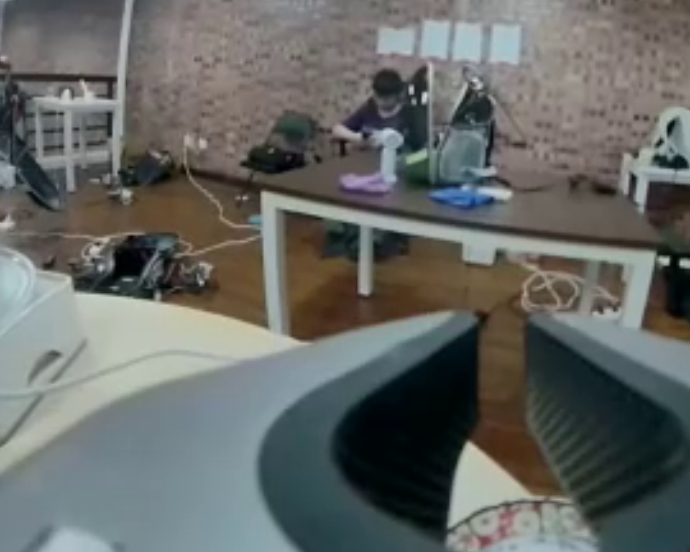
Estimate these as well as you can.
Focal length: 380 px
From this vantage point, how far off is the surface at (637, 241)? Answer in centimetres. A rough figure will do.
78 centimetres
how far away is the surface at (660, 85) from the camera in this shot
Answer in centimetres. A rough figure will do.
187 centimetres
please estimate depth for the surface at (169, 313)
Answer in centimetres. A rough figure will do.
57 centimetres
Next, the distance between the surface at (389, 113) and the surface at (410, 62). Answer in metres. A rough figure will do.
0.68 metres
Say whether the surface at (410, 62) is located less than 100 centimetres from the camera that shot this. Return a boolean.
false
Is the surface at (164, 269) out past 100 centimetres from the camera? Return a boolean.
true
